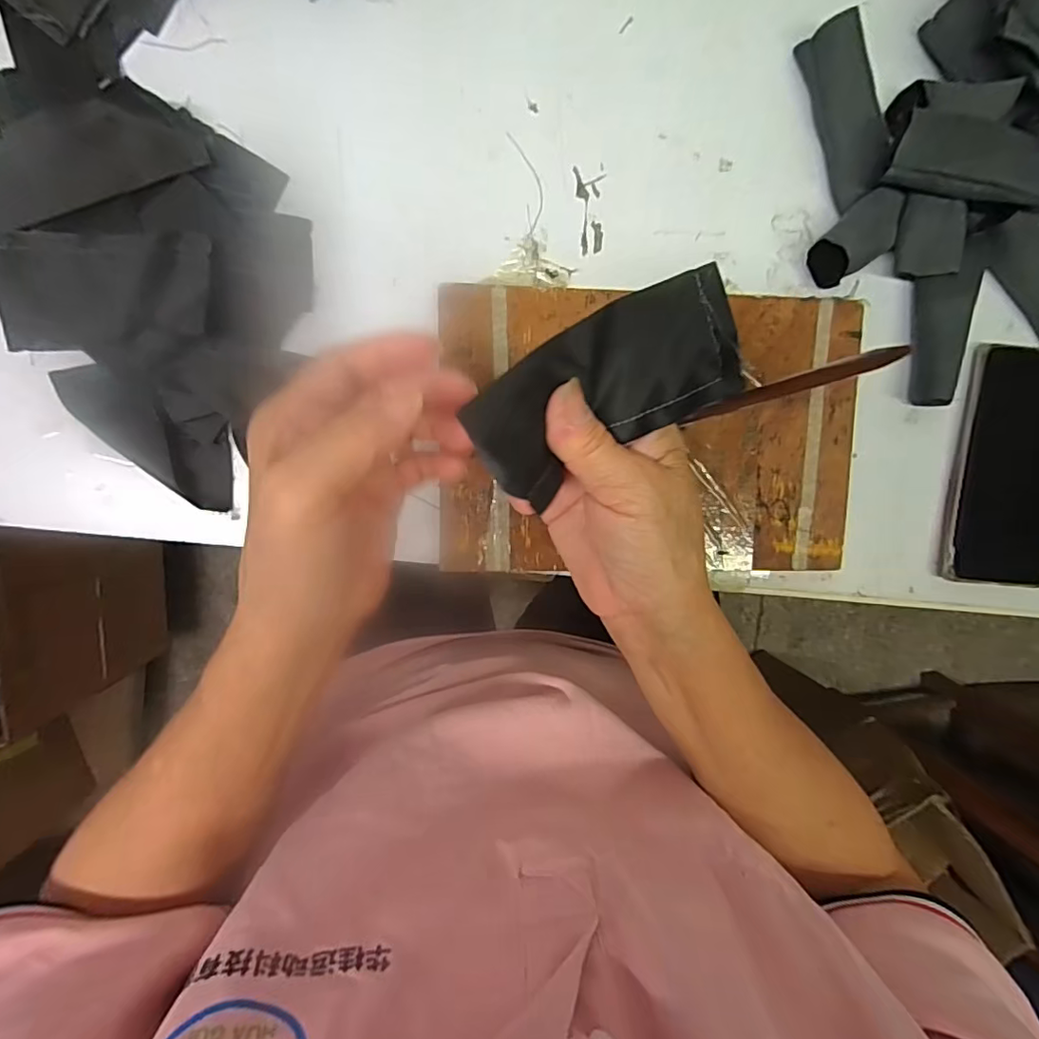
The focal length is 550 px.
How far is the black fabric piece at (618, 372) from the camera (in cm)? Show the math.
Edges: (483, 462), (731, 313)
True span ≈ 11.0 cm
Span in the image = √((731 - 483)² + (462 - 313)²) = 289 px
Depth = focal length · true span / span in the image = 550 · 11.0 / 289 = 20.9 cm
